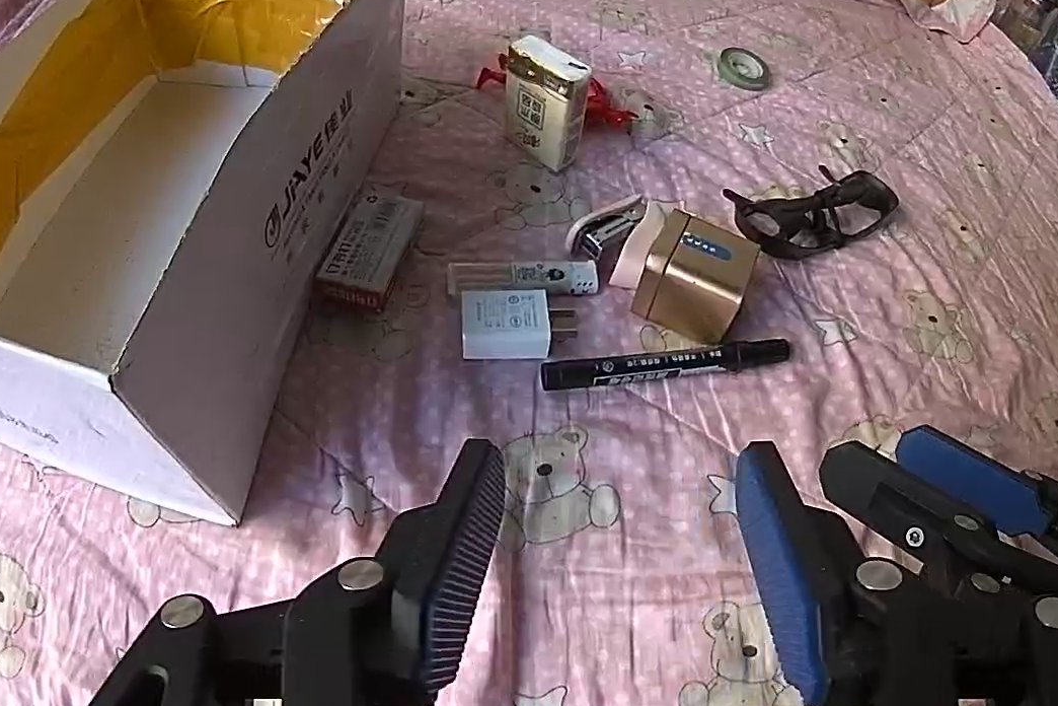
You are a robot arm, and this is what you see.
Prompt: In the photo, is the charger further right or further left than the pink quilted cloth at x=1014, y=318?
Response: left

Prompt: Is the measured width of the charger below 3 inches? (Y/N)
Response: Y

